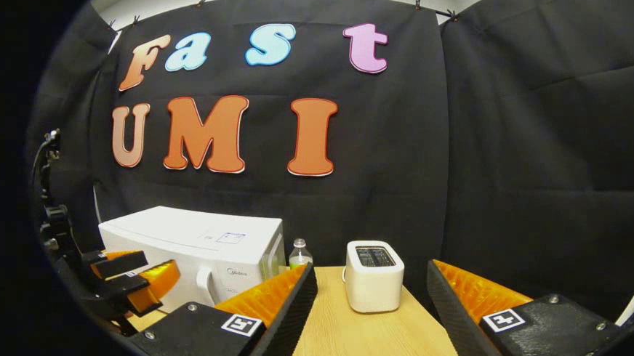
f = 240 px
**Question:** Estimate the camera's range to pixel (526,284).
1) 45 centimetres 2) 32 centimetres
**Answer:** 1)

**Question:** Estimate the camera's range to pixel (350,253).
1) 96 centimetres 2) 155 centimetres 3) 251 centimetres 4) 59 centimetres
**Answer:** 4)

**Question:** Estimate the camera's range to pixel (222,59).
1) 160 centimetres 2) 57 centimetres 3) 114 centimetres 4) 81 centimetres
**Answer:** 4)

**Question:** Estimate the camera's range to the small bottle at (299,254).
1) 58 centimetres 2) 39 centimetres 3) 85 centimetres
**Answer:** 1)

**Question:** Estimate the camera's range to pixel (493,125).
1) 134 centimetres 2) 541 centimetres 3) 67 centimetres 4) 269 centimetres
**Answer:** 3)

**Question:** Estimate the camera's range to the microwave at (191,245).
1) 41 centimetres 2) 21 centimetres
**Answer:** 1)

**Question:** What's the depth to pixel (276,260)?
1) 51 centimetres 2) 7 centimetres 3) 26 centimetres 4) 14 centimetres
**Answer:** 1)

